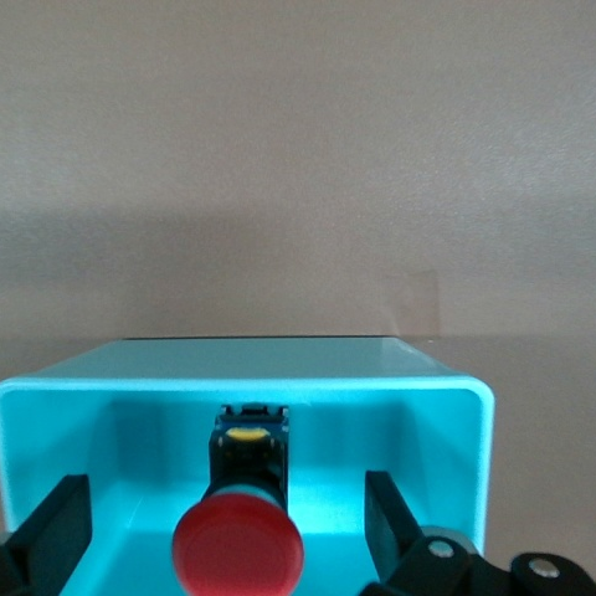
[request] Gripper frame: the yellow button located at [237, 433]'s up/down offset from the tool axis (inches)?
[reply] up 0.7
[request] Gripper frame: the red button located at [237, 545]'s up/down offset from the tool axis (inches)?
[reply] down 0.1
